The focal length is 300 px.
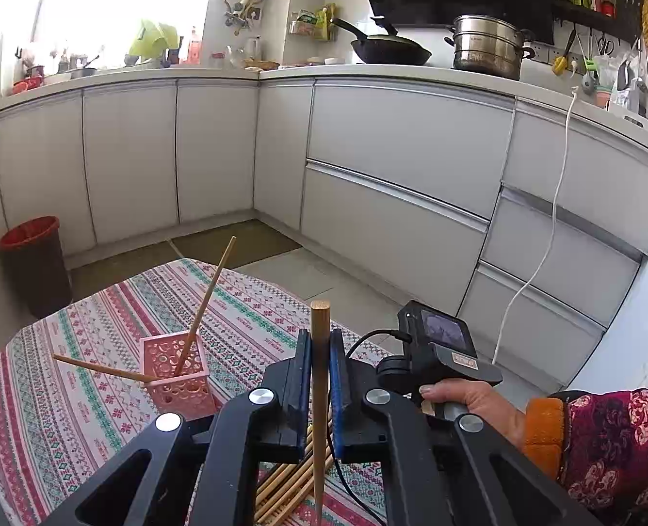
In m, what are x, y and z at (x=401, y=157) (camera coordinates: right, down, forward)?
(0.230, -0.312, 0.825)

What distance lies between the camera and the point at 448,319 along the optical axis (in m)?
0.317

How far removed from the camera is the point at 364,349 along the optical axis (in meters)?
0.468

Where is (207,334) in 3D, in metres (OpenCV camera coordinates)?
(-0.191, 0.117, 0.456)

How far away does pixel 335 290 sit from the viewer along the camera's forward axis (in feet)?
3.547

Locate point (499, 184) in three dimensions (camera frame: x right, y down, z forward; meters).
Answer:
(0.436, -0.196, 0.634)

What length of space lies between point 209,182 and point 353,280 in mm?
781

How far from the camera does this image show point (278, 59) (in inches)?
56.37

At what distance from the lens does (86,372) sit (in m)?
0.326

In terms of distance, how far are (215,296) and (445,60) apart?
52.40 inches

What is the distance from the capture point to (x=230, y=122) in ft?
3.911

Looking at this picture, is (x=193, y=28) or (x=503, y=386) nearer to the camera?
(x=503, y=386)

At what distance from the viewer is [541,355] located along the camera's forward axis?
0.641 meters

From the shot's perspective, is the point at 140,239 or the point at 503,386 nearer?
the point at 503,386

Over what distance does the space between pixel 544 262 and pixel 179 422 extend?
787mm

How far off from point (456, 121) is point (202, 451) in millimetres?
826

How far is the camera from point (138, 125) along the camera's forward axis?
91.3cm

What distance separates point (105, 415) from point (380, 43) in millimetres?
1301

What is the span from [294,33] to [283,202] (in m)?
1.043

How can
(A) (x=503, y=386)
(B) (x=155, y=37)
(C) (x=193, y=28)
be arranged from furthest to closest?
(C) (x=193, y=28), (B) (x=155, y=37), (A) (x=503, y=386)

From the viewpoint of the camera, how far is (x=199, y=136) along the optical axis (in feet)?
3.689

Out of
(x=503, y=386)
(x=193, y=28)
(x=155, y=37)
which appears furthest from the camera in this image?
(x=193, y=28)

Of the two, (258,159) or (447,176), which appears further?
(258,159)
